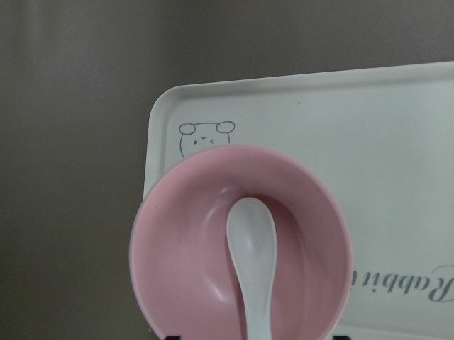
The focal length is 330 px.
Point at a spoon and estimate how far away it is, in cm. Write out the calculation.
Location: (251, 229)
Edge pixels: (236, 270), (275, 266)
Size in the image = √((275 - 236)² + (270 - 266)²) = 39 px
Physical size ≈ 3.1 cm
Distance from the camera = focal length · physical size / size in the image = 330 · 3.1 / 39 = 26.2 cm
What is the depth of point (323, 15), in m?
0.31
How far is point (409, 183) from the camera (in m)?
0.27
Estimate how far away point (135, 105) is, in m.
0.36
